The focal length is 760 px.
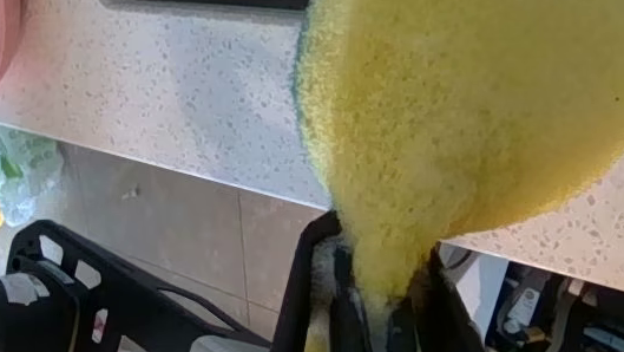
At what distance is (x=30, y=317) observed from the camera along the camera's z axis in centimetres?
58.6

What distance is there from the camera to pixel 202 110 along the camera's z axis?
1.511ft

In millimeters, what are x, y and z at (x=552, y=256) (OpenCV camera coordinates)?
(109, 37, 348)

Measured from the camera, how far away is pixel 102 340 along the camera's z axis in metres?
0.612

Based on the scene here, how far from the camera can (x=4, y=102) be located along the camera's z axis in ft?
1.939

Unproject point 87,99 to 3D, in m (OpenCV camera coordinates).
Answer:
(-0.154, -0.051, 0.528)

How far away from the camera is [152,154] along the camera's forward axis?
1.646ft

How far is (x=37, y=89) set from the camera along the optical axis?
561 mm

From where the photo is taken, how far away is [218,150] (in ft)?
1.516

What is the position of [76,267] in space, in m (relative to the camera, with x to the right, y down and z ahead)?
(-0.199, 0.077, 0.633)

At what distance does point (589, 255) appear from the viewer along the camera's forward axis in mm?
336

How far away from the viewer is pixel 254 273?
5.771 feet
